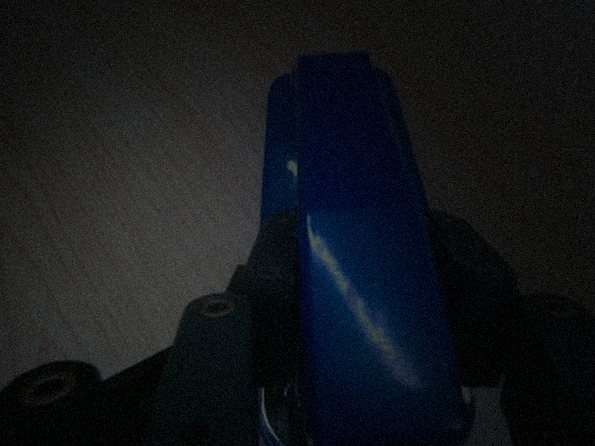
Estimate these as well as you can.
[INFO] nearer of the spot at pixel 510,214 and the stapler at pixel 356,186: The stapler at pixel 356,186
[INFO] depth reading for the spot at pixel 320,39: 17.9 cm
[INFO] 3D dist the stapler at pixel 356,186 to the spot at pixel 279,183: 4.4 cm
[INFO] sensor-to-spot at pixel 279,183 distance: 12.6 cm
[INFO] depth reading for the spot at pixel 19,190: 15.6 cm
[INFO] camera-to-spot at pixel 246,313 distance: 6.8 cm
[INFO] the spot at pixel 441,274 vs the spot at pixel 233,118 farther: The spot at pixel 233,118
